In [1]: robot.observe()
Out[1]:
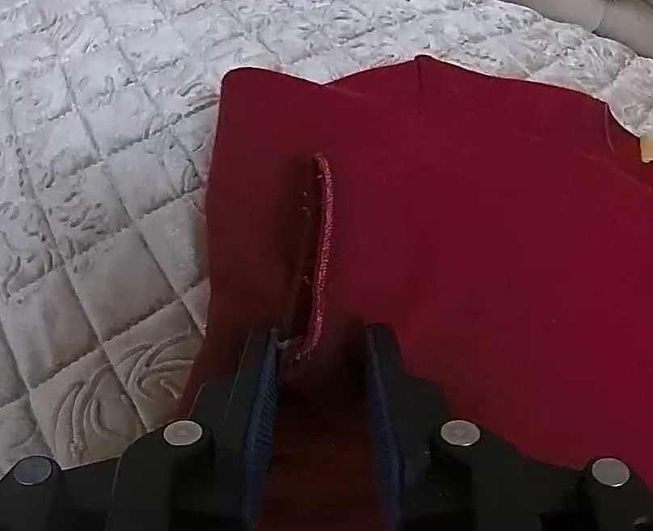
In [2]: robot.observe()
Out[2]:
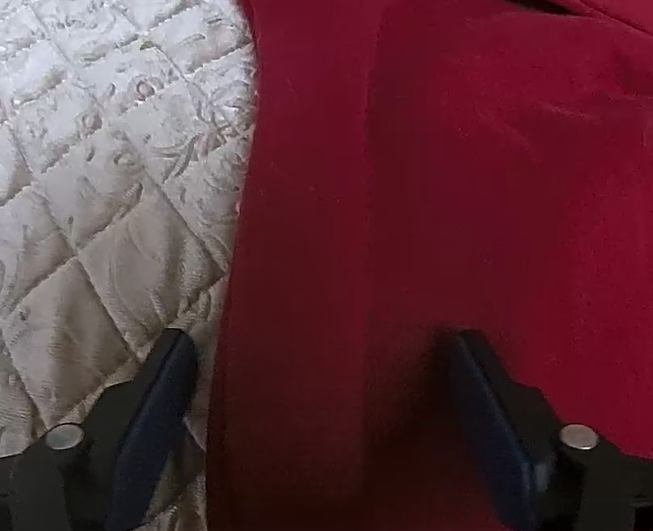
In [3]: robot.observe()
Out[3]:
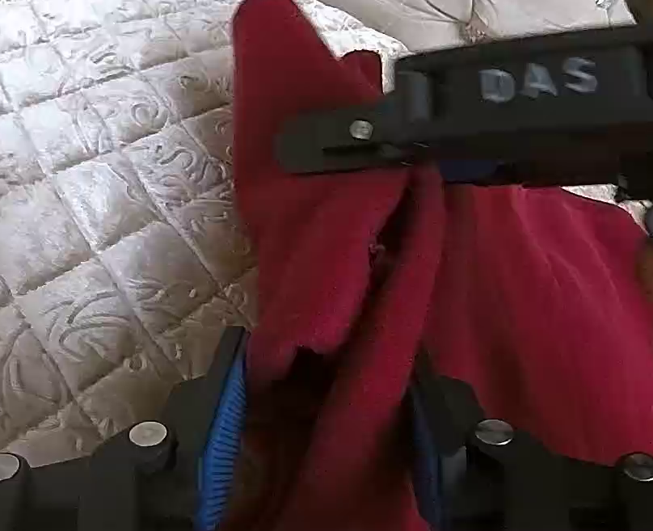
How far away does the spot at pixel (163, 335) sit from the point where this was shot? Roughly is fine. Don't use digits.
Fifteen centimetres
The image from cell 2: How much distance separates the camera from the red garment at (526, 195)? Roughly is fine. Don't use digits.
Fourteen centimetres
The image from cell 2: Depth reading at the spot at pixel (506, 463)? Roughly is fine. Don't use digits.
Eight centimetres
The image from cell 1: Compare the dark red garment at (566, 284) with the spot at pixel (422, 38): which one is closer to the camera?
The dark red garment at (566, 284)
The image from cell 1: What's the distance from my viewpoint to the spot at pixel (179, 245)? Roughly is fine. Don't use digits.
Seventeen centimetres
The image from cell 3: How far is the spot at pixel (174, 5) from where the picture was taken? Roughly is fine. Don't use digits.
Twenty-four centimetres
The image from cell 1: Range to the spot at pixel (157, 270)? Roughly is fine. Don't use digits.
Seventeen centimetres
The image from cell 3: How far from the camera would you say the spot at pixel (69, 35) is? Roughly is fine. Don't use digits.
Nineteen centimetres
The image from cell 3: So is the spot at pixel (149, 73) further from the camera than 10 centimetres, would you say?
Yes
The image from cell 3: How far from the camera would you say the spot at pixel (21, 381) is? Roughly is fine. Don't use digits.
Twelve centimetres
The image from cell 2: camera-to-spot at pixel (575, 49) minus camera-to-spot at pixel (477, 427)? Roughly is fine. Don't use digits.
Seven centimetres
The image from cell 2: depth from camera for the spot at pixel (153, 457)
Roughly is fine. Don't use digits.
Nine centimetres
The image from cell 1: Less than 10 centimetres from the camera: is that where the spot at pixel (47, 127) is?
No
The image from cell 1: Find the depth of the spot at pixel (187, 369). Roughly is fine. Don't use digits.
Fifteen centimetres
